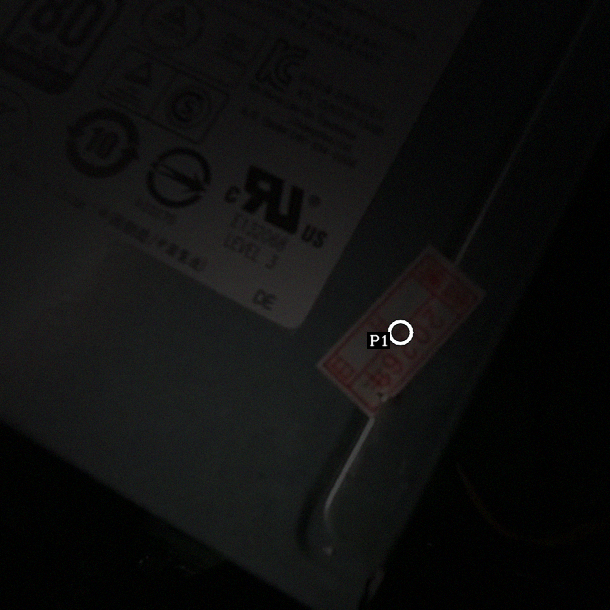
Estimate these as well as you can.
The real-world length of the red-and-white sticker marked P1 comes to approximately 1.5 cm.
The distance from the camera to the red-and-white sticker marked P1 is 4.4 cm.
